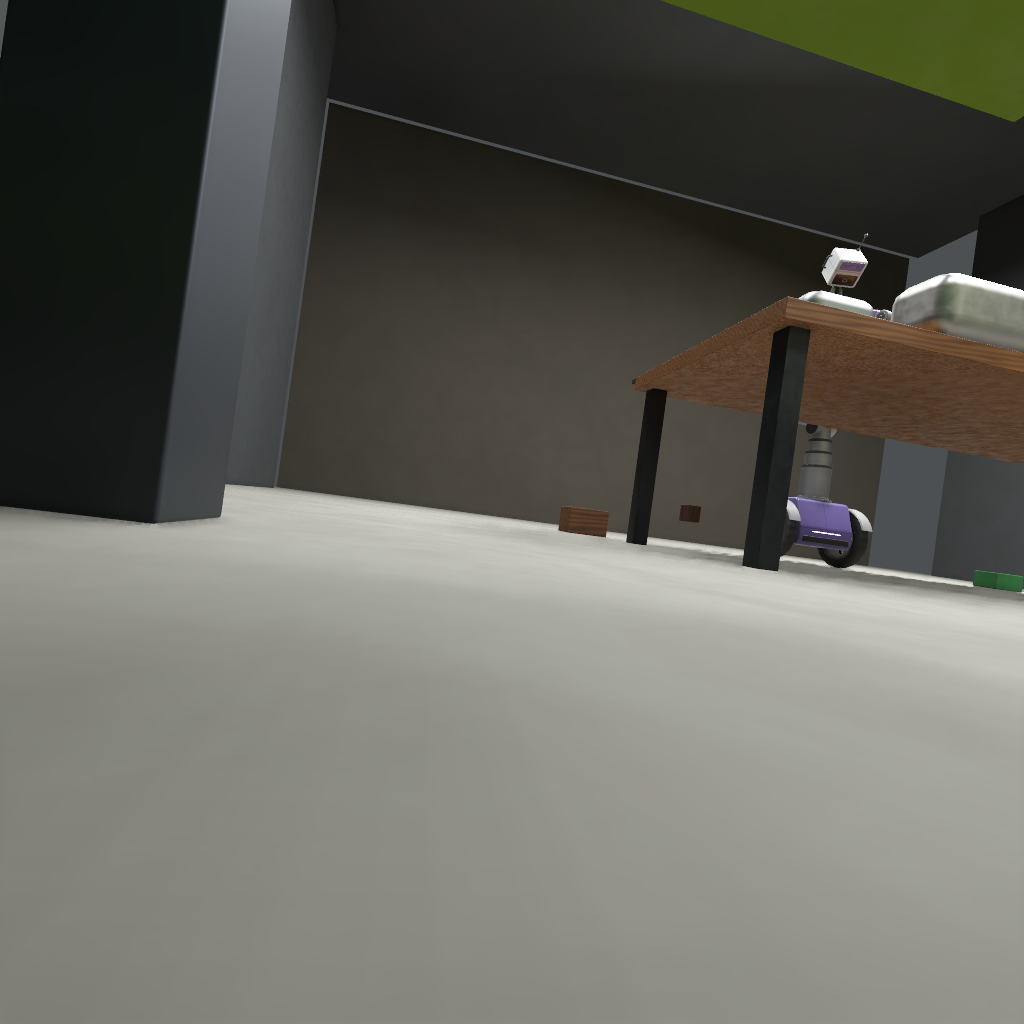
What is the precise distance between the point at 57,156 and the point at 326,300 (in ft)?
17.844

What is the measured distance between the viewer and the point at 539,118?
5.180 metres

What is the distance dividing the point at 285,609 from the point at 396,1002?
0.736 ft

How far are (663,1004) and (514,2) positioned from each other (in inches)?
221.21

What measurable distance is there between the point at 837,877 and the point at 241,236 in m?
0.844

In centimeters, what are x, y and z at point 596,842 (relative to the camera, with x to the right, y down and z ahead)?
(1.7, 6.7, 10.7)

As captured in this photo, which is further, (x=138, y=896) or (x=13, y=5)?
(x=13, y=5)

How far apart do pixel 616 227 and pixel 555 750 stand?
6.855 meters

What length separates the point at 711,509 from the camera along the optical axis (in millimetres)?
6333

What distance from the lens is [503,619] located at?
1.037 feet

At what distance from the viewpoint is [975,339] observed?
1.584 metres

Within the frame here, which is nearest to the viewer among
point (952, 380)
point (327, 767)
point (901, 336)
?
point (327, 767)

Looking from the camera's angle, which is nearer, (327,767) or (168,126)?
(327,767)

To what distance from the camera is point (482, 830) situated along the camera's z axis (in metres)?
0.106

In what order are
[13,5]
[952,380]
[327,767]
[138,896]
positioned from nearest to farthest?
[138,896], [327,767], [13,5], [952,380]

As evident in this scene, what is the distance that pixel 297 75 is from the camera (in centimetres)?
360.3

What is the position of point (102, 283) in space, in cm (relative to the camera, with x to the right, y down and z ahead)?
(-42.9, -23.9, 55.1)

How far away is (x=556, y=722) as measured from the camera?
0.549 ft

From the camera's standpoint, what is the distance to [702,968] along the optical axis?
7.9 centimetres

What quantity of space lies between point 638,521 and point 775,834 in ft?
7.476

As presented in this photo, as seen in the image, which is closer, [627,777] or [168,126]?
[627,777]

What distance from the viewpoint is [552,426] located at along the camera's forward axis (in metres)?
5.937

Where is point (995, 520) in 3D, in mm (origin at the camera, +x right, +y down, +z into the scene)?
(4754, 84, 5170)
